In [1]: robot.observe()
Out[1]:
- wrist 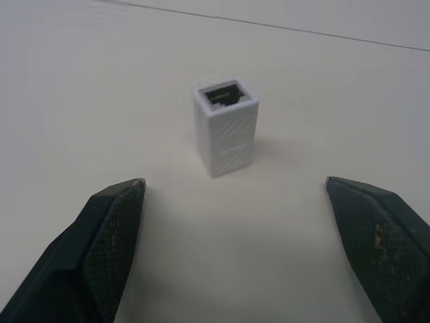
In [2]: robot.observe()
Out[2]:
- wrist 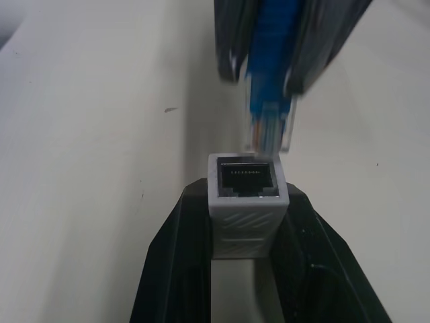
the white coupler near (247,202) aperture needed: 2.0 cm.
